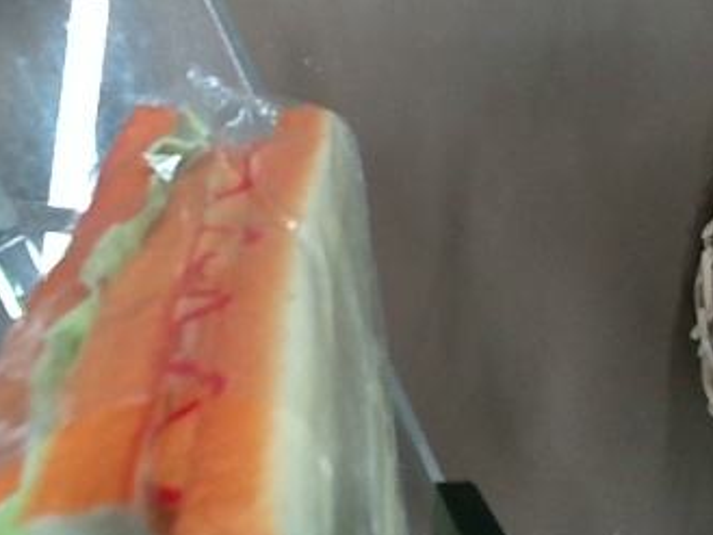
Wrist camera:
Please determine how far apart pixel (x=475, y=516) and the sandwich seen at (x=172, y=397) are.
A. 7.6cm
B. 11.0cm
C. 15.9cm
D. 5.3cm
D.
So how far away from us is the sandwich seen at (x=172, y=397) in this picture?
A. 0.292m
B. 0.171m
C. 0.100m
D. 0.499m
C.
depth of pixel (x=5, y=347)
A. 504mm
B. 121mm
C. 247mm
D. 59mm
B.
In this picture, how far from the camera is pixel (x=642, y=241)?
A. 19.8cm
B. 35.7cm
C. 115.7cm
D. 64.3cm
B.
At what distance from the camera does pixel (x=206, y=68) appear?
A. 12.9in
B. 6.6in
A.
